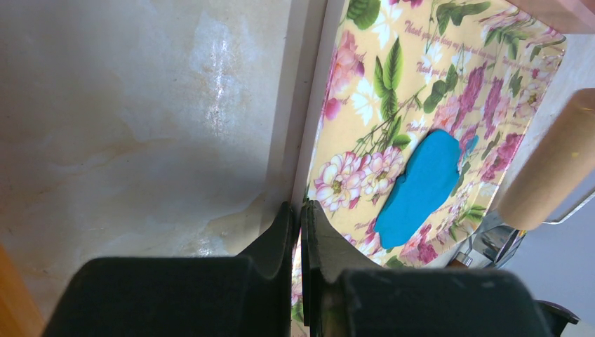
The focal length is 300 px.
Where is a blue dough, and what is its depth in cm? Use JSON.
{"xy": [424, 185], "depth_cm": 22.9}
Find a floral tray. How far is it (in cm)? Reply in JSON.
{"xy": [443, 64], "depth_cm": 18.0}
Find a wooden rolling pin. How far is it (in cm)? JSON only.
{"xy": [560, 163], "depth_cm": 18.3}
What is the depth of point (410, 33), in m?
0.15
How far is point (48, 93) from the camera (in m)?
0.08
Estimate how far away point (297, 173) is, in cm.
14.5
